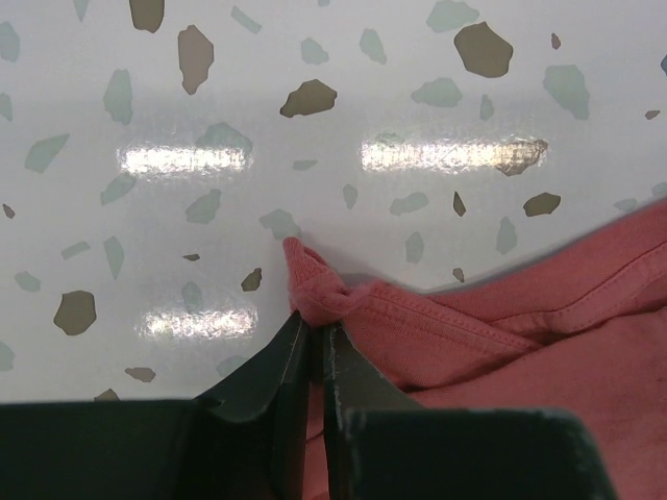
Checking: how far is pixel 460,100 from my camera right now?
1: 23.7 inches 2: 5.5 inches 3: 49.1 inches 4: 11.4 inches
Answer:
2
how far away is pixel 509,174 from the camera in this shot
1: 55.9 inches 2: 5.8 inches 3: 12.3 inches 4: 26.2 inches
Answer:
2
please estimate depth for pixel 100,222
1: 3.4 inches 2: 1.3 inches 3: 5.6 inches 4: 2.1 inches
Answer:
3
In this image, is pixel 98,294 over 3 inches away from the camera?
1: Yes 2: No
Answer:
1
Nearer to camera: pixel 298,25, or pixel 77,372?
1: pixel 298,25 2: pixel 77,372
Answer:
1
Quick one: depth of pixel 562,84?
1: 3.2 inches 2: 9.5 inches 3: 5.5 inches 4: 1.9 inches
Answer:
3
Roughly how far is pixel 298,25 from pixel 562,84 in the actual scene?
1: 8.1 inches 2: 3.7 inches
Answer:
2
